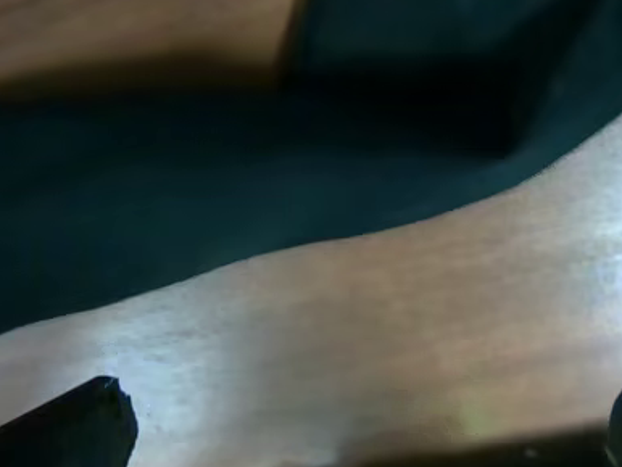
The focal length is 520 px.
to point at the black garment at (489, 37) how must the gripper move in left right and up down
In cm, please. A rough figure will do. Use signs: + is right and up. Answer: (4, 5)
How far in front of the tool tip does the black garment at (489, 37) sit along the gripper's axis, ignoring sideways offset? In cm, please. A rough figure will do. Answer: 13
